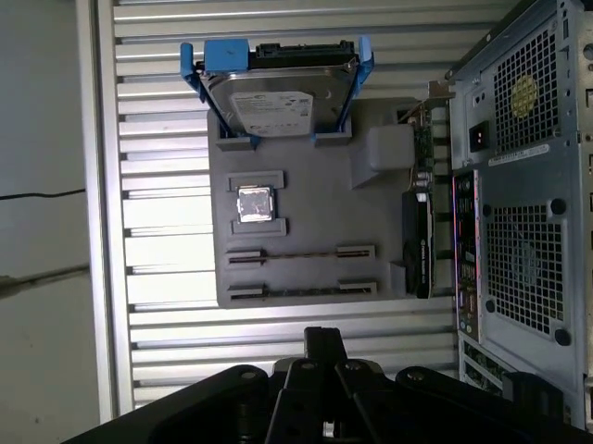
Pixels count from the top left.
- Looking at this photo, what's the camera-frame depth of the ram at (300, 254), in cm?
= 36.7
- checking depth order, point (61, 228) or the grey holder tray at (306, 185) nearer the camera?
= grey holder tray at (306, 185)
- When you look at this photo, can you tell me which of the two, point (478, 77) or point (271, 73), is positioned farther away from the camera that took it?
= point (478, 77)
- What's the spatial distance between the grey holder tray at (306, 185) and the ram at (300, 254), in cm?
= 7.0
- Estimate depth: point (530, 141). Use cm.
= 27.0
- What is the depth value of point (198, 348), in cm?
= 37.9
